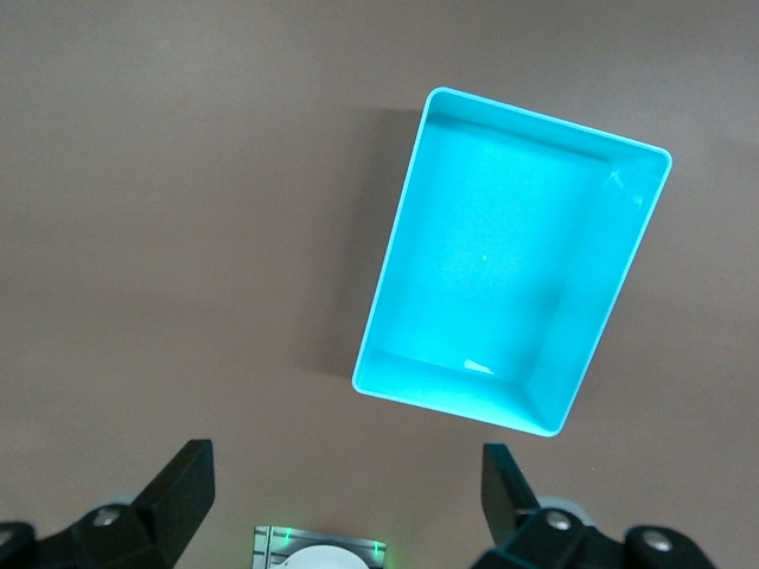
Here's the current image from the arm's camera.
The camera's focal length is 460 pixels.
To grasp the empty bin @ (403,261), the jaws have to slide right.
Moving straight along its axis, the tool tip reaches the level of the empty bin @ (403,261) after 0.403 meters.
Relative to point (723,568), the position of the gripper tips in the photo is higher.
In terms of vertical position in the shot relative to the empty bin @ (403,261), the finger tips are further down.
